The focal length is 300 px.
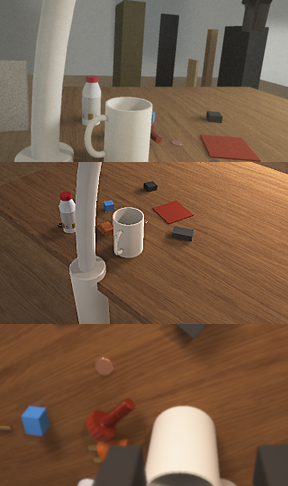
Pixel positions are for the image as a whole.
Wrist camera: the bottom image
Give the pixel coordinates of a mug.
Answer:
(184,453)

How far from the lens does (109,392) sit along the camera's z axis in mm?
359

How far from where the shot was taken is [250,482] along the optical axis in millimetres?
412

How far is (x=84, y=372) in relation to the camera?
0.350 m

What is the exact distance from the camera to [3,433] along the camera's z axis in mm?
432

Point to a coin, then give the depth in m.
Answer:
(104, 366), 0.339 m

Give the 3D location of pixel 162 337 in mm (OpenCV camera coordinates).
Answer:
(19, -72, 311)

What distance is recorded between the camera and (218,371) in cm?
32.3

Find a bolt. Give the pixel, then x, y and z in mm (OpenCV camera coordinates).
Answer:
(104, 422), at (-47, 21, 354)

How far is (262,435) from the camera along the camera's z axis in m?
0.362

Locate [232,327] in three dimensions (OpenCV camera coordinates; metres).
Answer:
(0.092, -0.082, 0.292)

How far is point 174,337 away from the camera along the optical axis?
12.18 inches

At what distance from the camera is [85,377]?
353 mm
